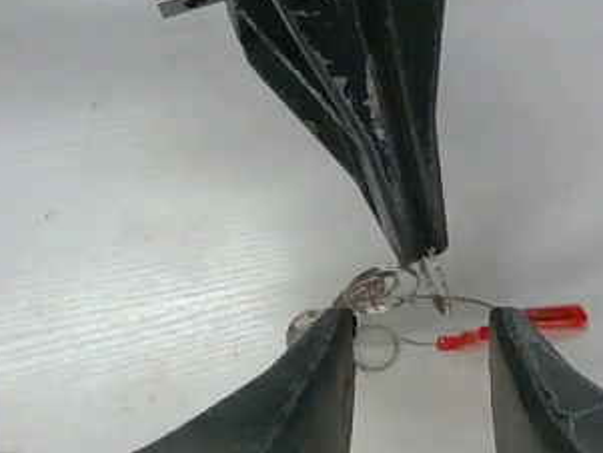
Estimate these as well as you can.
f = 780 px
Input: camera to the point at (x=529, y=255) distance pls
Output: The distance from the camera to the point at (x=529, y=255) is 36.0 centimeters.
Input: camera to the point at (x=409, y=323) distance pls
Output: The distance from the camera to the point at (x=409, y=323) is 35.5 centimeters.
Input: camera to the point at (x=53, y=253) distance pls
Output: The distance from the camera to the point at (x=53, y=253) is 38.0 centimeters.
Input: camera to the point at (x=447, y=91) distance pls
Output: The distance from the camera to the point at (x=447, y=91) is 39.1 centimeters.
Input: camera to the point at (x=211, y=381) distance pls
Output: The distance from the camera to the point at (x=211, y=381) is 35.4 centimeters.
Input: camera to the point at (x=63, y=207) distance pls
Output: The distance from the camera to the point at (x=63, y=207) is 38.7 centimeters.
